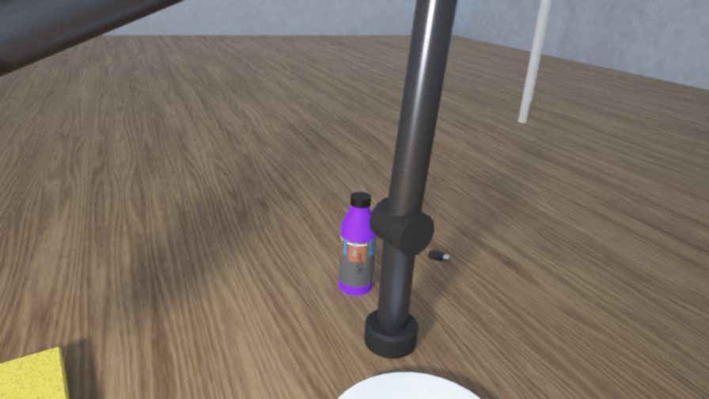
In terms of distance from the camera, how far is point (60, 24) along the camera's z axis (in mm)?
319

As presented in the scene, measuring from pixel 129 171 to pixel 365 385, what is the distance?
850 millimetres

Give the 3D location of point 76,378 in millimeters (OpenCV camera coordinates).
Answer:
(-326, 210, 581)

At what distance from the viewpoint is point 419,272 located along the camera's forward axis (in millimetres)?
825

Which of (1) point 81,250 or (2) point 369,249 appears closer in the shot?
(2) point 369,249

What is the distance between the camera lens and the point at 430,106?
0.52 m

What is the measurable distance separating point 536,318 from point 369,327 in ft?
0.86

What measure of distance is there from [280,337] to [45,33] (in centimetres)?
46.3

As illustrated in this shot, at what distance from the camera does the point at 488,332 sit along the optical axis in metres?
0.69

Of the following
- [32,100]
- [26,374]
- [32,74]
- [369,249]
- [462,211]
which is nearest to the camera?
[26,374]

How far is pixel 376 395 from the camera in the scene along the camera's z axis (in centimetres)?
56.4

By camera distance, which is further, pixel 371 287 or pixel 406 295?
pixel 371 287

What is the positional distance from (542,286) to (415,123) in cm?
43.2

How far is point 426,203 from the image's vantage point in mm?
1081

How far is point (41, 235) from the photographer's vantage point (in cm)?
87.6

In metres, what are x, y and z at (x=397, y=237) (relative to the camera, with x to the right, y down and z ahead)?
(0.049, 0.043, 0.559)

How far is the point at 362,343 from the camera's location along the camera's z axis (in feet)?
2.16
